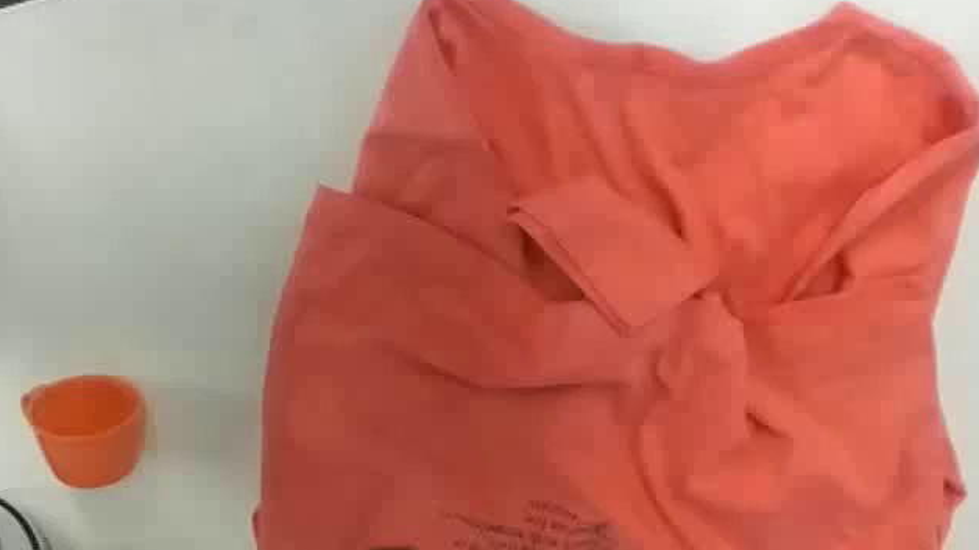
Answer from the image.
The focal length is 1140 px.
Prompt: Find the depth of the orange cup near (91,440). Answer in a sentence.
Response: The orange cup near (91,440) lies at roughly 59.5 centimetres from the camera.

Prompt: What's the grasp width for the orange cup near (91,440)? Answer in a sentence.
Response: Side to side, the width of the orange cup near (91,440) is about 5.7 centimetres.

